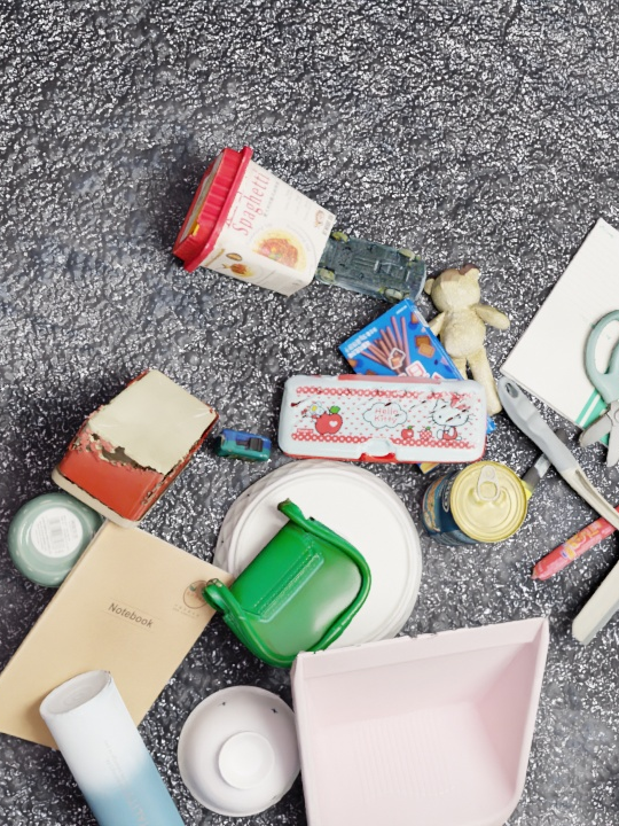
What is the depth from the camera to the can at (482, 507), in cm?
101.8
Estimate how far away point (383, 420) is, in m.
0.989
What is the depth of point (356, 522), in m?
0.990
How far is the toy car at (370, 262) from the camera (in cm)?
107.4
